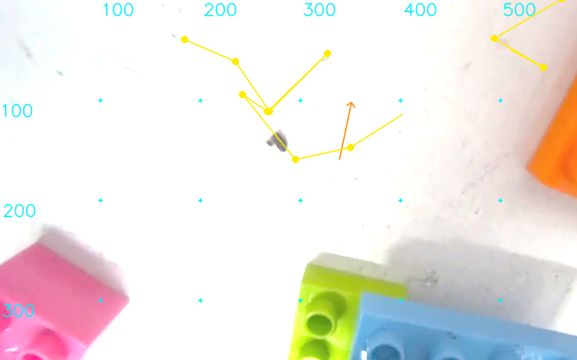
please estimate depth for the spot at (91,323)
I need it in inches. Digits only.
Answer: 4.5
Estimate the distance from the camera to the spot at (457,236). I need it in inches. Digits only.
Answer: 3.9
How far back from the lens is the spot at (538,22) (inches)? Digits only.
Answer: 3.1
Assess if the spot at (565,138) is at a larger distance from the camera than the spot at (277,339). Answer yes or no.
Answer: No
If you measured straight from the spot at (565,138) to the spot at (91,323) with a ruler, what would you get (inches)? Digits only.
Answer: 5.3
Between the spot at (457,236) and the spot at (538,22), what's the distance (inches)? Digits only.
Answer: 2.1
